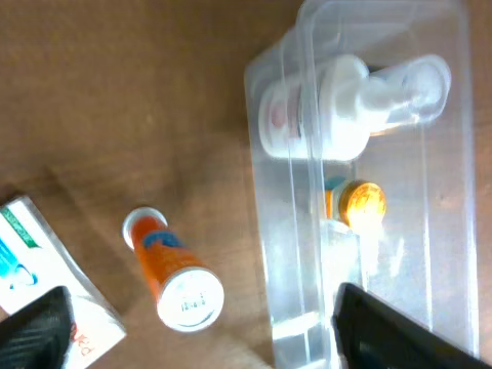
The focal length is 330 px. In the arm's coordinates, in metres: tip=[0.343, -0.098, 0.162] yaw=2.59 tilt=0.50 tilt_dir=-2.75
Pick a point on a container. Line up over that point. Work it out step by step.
Container: at (409, 262)
Spot straight below the gripper: (162, 249)
Offset right in the picture ≈ 0.294 m
Offset up in the picture ≈ -0.064 m
Picture right, in the arm's axes = (cos(yaw), sin(yaw)) = (cos(2.59), sin(2.59)) = (-0.852, 0.524)
Picture up, in the arm's axes = (-sin(yaw), cos(yaw)) = (-0.524, -0.852)
Move = offset right · picture right + offset up · picture up = 0.294 · (-0.852, 0.524) + (-0.064) · (-0.524, -0.852) = (-0.217, 0.209) m
New position = tip + move = (0.343, -0.098) + (-0.217, 0.209) = (0.126, 0.111) m
Length of the move = √((-0.217)² + 0.209²) = 0.301 m
Lined up to begin with (within 0.02 m)? 0.301 ≥ 0.02, so no
